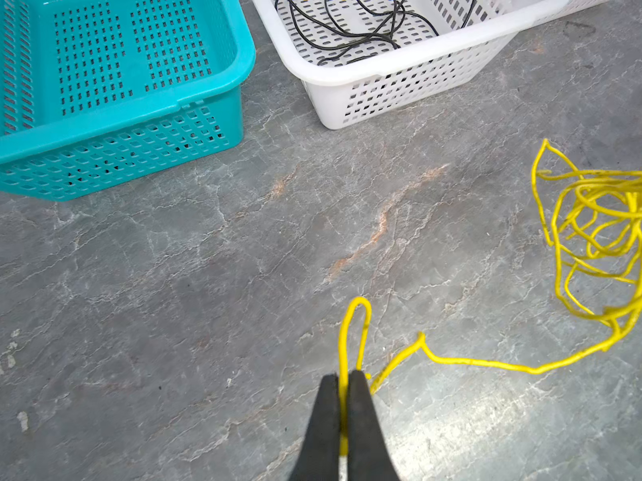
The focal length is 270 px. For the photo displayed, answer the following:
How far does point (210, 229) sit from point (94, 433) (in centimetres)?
17.5

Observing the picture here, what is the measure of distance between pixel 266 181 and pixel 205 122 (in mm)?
76

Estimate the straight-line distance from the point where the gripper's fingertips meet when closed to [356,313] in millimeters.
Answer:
155

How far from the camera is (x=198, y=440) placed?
223 mm

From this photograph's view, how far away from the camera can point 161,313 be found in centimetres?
25.3

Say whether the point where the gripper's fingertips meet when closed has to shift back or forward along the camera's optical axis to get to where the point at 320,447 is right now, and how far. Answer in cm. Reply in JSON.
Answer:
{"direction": "back", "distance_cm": 2.8}

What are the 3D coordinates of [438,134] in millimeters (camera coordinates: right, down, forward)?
(135, -113, 299)

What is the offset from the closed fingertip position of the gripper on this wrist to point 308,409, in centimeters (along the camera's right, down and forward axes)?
(-1.4, 8.0, 13.2)

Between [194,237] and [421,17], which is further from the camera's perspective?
[421,17]

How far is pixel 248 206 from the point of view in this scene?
281 millimetres

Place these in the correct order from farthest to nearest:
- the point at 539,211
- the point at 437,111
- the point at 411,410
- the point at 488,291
1. the point at 437,111
2. the point at 539,211
3. the point at 488,291
4. the point at 411,410

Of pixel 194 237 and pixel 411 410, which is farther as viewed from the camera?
pixel 194 237

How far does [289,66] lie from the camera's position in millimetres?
195

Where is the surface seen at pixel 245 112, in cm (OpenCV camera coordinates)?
(-8.5, -13.8, 31.5)

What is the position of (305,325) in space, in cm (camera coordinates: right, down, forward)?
(-1.2, 7.1, 24.5)

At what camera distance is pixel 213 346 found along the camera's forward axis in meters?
0.243

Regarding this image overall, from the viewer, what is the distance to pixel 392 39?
1.098 ft

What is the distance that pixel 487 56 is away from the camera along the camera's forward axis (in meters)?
0.267

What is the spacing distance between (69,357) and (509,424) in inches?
14.71

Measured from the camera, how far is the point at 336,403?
0.260 feet

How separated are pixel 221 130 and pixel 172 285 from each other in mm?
142

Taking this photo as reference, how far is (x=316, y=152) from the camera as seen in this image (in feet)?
0.974

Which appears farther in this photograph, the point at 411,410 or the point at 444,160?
the point at 444,160

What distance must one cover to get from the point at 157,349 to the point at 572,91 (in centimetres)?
52.5

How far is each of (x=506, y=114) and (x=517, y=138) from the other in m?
0.032

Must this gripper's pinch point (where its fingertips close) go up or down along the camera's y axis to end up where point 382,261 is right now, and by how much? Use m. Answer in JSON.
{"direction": "up", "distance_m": 0.031}

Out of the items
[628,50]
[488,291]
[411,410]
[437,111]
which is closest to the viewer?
[411,410]
